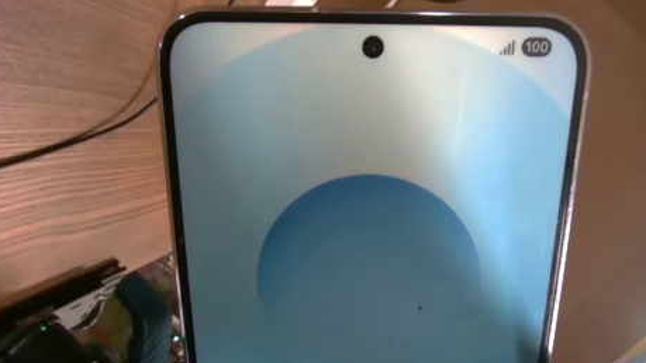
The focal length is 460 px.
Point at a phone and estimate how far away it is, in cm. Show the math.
Location: (370, 130)
Edge pixels: (175, 246), (565, 246)
Apparent size = 565 - 175 = 390 px
Physical size: about 7.3 cm
Depth = focal length * physical size / apparent size = 460 * 7.3 / 390 = 8.6 cm
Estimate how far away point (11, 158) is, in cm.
30.9
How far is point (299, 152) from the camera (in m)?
0.082
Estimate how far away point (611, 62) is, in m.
0.767
